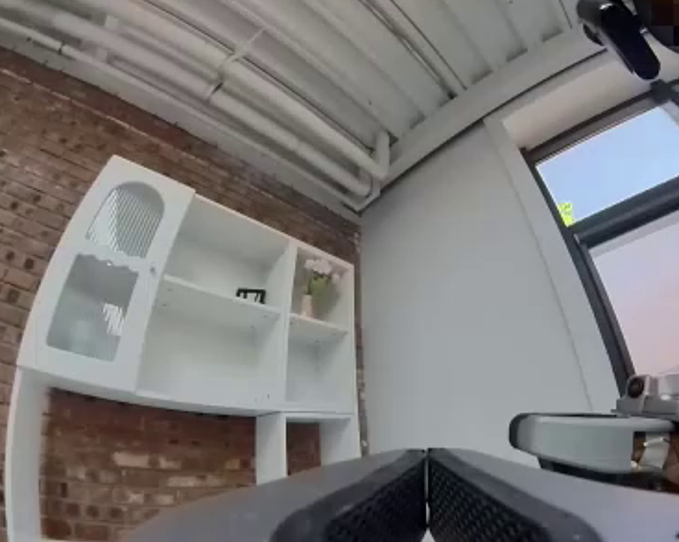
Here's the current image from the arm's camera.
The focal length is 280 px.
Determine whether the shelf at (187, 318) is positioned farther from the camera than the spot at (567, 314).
Yes
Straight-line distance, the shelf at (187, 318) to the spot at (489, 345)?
Approximately 1173 mm
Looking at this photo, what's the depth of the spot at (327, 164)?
Approximately 1617 mm
